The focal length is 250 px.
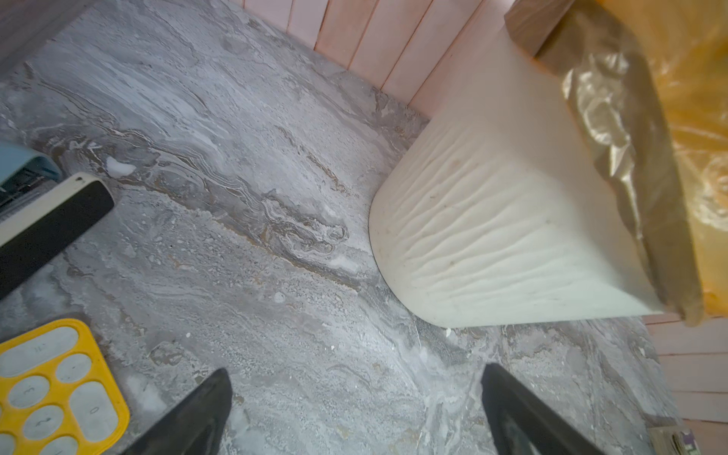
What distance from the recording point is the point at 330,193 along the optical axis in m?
0.324

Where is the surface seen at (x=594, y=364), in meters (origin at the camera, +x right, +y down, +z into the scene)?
(0.418, 0.213, 0.447)

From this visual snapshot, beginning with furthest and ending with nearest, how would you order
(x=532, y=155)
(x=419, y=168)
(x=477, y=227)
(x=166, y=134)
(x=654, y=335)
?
(x=654, y=335)
(x=166, y=134)
(x=419, y=168)
(x=477, y=227)
(x=532, y=155)

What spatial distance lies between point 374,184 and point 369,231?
7.4cm

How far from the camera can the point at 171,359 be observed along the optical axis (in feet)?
0.649

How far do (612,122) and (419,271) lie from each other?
0.577ft

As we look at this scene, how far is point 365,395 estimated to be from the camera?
0.252 m

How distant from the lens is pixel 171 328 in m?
0.205

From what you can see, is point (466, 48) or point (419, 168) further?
point (466, 48)

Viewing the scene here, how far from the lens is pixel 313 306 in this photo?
262mm

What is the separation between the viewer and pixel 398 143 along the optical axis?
1.397ft

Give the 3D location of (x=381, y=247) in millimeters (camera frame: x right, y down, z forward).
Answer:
(29, 14, 302)

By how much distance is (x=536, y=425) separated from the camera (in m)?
0.067

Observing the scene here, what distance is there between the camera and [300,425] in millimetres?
219

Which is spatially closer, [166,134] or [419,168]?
[419,168]

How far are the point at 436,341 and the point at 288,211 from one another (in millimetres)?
230

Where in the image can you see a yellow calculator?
[51, 390]

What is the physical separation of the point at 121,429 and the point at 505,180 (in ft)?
0.961
